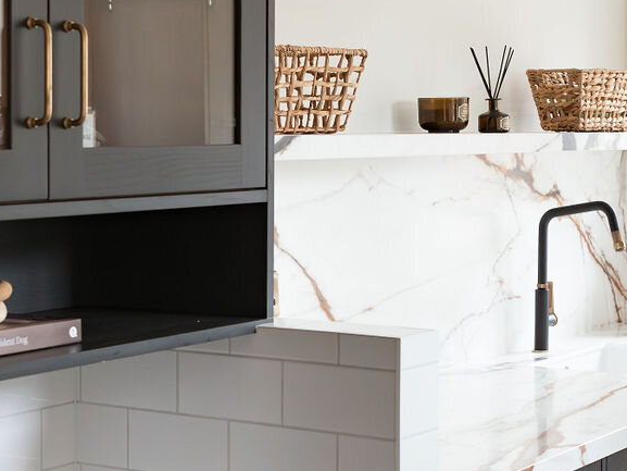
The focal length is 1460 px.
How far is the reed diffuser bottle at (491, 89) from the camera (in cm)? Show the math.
Opposite edges: (486, 46), (489, 133)
Real size ≈ 20.5 cm
Apparent size = √((489 - 486)² + (133 - 46)²) = 87 px
Depth = focal length · real size / apparent size = 1460 · 20.5 / 87 = 344.0 cm
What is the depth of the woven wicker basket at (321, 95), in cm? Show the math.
Opposite edges: (274, 70), (363, 70)
Real size ≈ 16.0 cm
Apparent size = 363 - 274 = 89 px
Depth = focal length · real size / apparent size = 1460 · 16.0 / 89 = 262.5 cm
